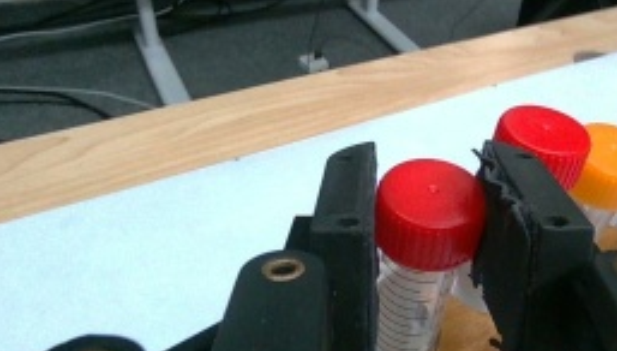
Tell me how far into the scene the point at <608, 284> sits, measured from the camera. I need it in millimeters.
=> Approximately 61 millimeters.
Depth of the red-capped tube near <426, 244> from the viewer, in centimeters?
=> It's 8.3 centimeters away.
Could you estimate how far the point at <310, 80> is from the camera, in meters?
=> That's 0.415 meters.
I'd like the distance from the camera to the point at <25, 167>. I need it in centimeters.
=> 33.3 centimeters.
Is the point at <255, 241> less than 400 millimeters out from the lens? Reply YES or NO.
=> YES
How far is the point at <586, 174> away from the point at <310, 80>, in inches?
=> Close to 12.5 inches.
